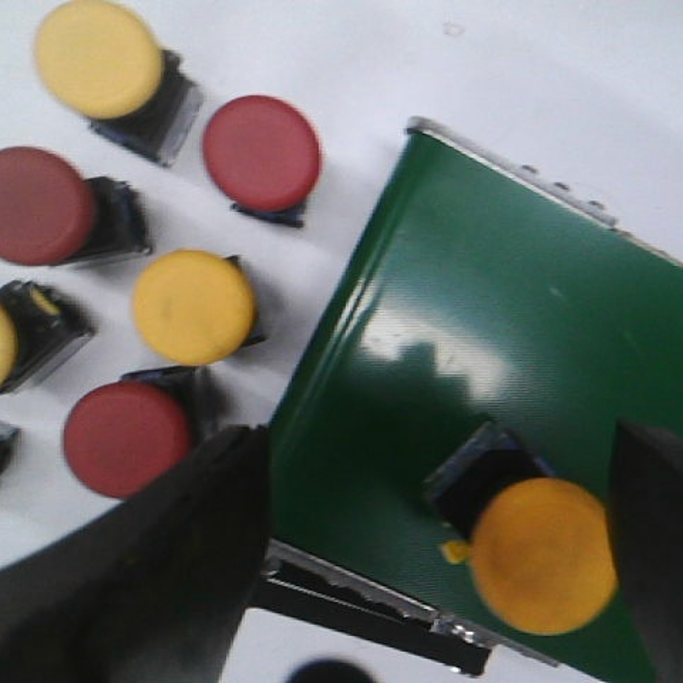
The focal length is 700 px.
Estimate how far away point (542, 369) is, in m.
0.251
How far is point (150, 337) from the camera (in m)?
0.227
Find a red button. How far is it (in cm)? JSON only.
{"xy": [39, 198], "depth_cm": 22.0}
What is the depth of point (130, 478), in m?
0.225
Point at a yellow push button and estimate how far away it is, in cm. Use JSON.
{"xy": [2, 330], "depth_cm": 22.0}
